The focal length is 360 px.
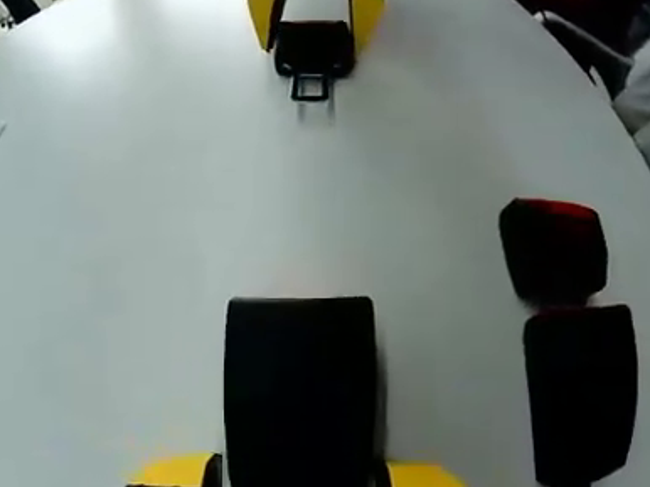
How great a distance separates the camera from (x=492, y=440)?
117mm

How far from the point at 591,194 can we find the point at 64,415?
31.3 centimetres

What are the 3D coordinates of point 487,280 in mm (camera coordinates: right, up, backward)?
(74, -15, -150)

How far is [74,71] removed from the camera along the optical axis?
243 mm

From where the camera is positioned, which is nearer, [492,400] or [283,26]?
[492,400]

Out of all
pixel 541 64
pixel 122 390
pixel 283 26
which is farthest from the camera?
pixel 541 64

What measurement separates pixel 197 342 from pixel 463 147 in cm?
17.0

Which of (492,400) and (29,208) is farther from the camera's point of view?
(29,208)

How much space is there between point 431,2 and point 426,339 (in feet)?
1.064

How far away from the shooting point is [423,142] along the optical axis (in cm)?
18.7

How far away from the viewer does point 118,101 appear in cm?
21.1

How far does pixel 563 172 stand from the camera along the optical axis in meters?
0.185

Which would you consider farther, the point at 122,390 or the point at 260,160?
the point at 260,160

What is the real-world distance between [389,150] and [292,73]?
0.262 feet

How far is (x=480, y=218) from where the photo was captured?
0.166 meters

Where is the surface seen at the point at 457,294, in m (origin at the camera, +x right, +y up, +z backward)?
(0.058, -0.021, -0.147)

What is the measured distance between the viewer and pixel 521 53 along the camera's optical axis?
25.2 centimetres

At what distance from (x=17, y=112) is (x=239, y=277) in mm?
294

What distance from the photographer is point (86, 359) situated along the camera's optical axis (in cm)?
12.8

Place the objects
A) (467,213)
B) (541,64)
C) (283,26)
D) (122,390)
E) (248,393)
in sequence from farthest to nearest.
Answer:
(541,64) > (283,26) > (467,213) > (122,390) > (248,393)

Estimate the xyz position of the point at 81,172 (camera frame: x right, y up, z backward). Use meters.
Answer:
(-0.146, 0.049, -0.180)

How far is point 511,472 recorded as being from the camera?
11.1cm

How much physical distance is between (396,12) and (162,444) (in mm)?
350
